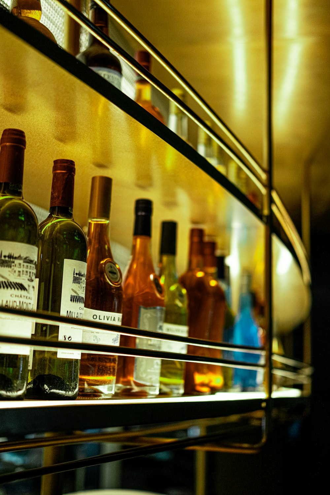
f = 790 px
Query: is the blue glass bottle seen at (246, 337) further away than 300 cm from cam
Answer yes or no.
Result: No
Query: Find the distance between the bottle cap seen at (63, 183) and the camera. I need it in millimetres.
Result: 978 mm
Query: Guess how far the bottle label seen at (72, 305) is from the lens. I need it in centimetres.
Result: 94 cm
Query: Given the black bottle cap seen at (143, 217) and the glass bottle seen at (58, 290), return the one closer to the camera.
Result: The glass bottle
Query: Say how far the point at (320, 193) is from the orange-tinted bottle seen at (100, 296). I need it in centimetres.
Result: 157 cm
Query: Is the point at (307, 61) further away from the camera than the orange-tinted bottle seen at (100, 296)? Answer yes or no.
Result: Yes
